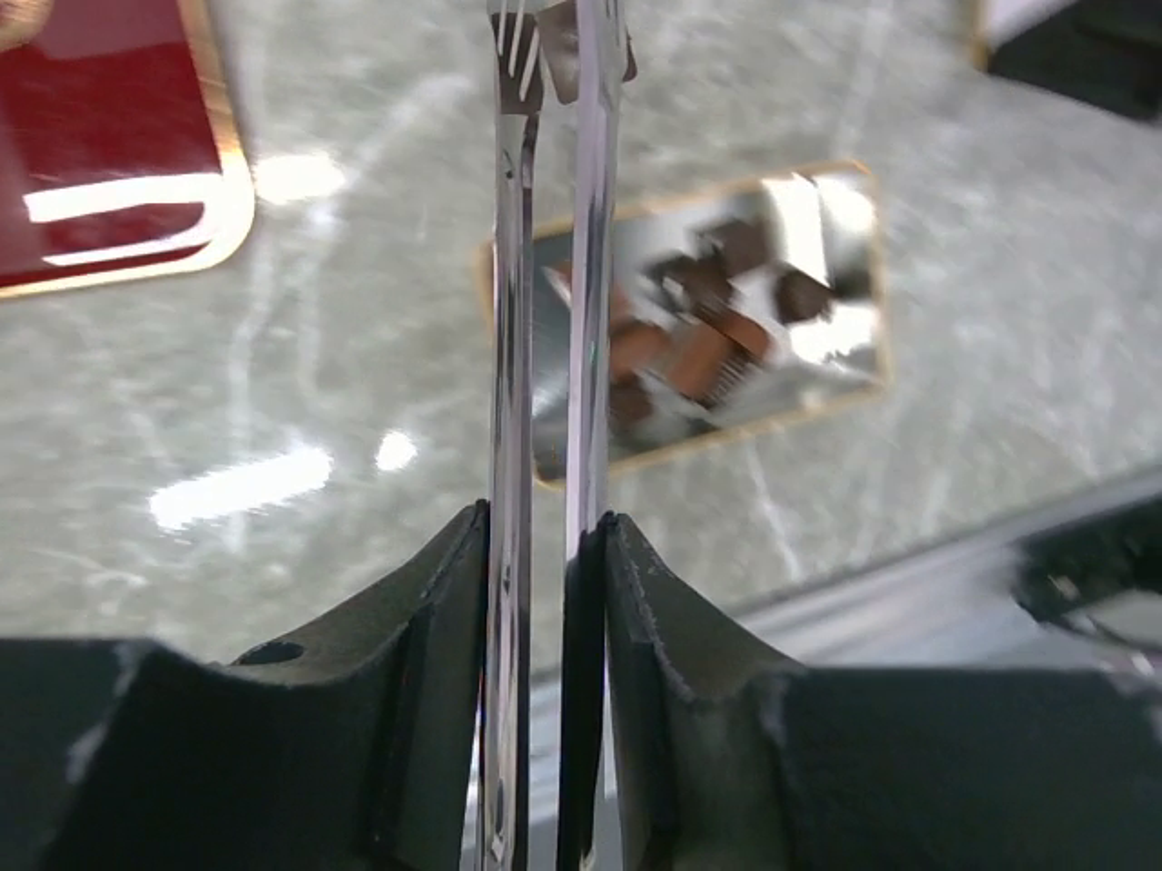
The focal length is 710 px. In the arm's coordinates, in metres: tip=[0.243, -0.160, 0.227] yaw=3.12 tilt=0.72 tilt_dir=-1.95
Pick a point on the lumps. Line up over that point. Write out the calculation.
Lumps: pixel (699, 336)
Where the gripper would land: (537, 507)
Error right in the picture ≈ 0.126 m
Error up in the picture ≈ 0.024 m
Picture right, in the arm's axes = (cos(yaw), sin(yaw)) = (cos(3.12), sin(3.12)) = (-1.000, 0.022)
Picture up, in the arm's axes = (-sin(yaw), cos(yaw)) = (-0.022, -1.000)
Move = error right × picture right + error up × picture up = 0.126 × (-1.000, 0.022) + 0.024 × (-0.022, -1.000) = (-0.127, -0.021) m
New position = tip + move = (0.243, -0.160) + (-0.127, -0.021) = (0.116, -0.181) m
Distance to move = √((-0.127)² + (-0.021)²) = 0.129 m
Already lined up (within 0.02 m)? 0.129 ≥ 0.02, so no
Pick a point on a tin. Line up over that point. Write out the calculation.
Tin: pixel (865, 227)
Where the gripper would land: (537, 507)
Error right in the picture ≈ 0.230 m
Error up in the picture ≈ 0.081 m
Picture right, in the arm's axes = (cos(yaw), sin(yaw)) = (cos(3.12), sin(3.12)) = (-1.000, 0.022)
Picture up, in the arm's axes = (-sin(yaw), cos(yaw)) = (-0.022, -1.000)
Move = error right × picture right + error up × picture up = 0.230 × (-1.000, 0.022) + 0.081 × (-0.022, -1.000) = (-0.232, -0.076) m
New position = tip + move = (0.243, -0.160) + (-0.232, -0.076) = (0.011, -0.236) m
Distance to move = √((-0.232)² + (-0.076)²) = 0.244 m
Already lined up (within 0.02 m)? 0.244 ≥ 0.02, so no
